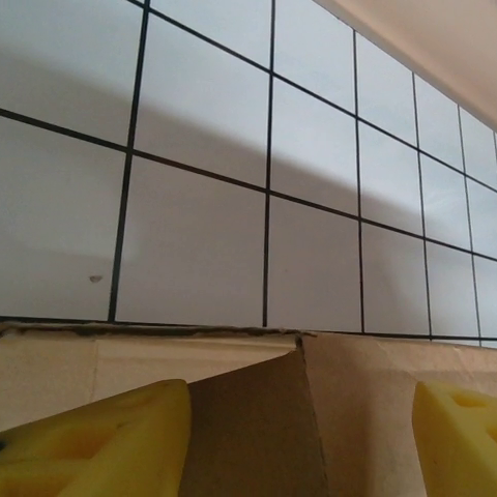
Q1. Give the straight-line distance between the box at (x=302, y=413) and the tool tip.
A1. Approximately 0.3 centimetres.

